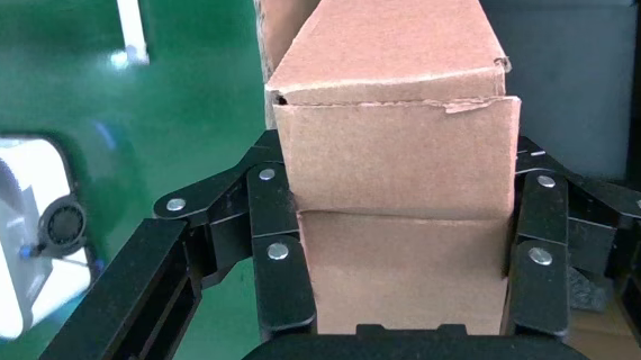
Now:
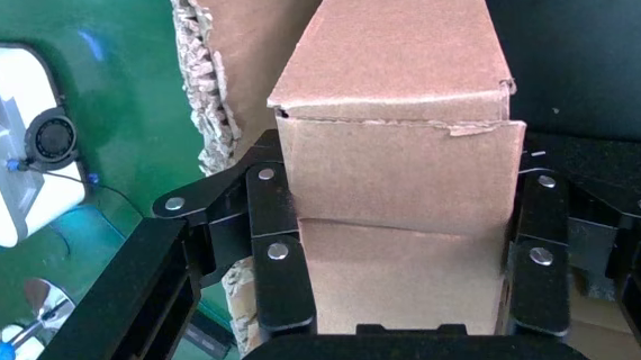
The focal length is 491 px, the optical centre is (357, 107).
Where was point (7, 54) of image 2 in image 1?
[28, 144]
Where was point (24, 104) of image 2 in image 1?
[39, 192]
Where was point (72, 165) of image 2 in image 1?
[80, 251]
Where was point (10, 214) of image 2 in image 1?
[18, 302]
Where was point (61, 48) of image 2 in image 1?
[76, 138]
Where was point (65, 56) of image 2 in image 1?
[80, 145]
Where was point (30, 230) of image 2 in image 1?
[36, 319]
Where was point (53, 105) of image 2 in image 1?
[66, 192]
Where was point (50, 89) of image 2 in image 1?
[65, 177]
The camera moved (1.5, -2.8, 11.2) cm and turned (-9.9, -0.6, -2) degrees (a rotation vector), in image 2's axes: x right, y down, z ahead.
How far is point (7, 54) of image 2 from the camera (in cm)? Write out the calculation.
In image 1: (28, 144)
Lens distortion: small
Without the rotation = (28, 144) rotated by (9.9, 0.6, 2) degrees = (35, 48)
Shift in x = 35 - 7 = 28 px
Pixels from centre = 35 - 357 = -322 px
Depth = (focal length · move right - pixels from centre · move ahead) / shift = (491 · 1.5 - (-322) · 11.2) / 28 = (736.5 - (-3606.4)) / 28 = 4342.9 / 28 = 155.1 cm
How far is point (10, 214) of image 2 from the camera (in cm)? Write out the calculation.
In image 1: (18, 302)
Lens distortion: small
Without the rotation = (18, 302) rotated by (9.9, 0.6, 2) degrees = (37, 197)
Shift in x = 37 - 10 = 27 px
Pixels from centre = 37 - 357 = -320 px
Depth = (focal length · move right - pixels from centre · move ahead) / shift = (491 · 1.5 - (-320) · 11.2) / 27 = (736.5 - (-3584)) / 27 = 4320.5 / 27 = 160.0 cm
